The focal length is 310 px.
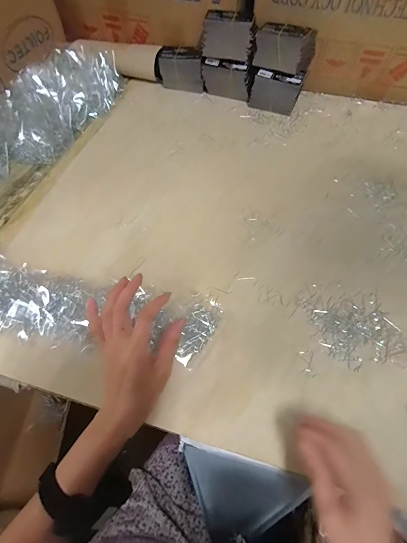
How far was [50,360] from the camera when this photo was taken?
0.384m

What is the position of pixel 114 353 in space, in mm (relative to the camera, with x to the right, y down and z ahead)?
(-93, 85, 317)

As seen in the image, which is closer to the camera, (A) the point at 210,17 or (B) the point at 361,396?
(B) the point at 361,396

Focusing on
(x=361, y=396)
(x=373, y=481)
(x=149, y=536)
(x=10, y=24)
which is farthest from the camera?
(x=10, y=24)

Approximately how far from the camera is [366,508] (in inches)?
10.04

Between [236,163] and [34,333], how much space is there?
0.454m

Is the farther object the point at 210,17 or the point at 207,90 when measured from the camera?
the point at 207,90

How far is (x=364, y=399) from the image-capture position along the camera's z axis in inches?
14.75

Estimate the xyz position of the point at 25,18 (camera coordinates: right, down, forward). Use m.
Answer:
(-0.367, -0.521, 0.630)

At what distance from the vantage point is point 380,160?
594mm

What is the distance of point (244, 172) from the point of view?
584mm

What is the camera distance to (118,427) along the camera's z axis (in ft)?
1.015

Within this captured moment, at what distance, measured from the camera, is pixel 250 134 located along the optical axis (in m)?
0.639

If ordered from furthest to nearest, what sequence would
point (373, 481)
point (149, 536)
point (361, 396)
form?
point (149, 536), point (361, 396), point (373, 481)

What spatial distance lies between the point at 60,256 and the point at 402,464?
514 millimetres

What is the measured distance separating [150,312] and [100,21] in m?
0.791

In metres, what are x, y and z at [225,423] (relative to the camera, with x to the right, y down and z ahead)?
(0.025, 0.175, 0.352)

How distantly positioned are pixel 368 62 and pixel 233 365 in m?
0.708

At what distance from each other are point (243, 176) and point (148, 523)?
59.1 centimetres

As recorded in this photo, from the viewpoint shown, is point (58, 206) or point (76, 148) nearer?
point (58, 206)

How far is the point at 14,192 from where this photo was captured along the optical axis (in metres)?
0.541

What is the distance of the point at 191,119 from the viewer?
2.194 ft

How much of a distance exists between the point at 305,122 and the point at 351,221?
0.927 ft
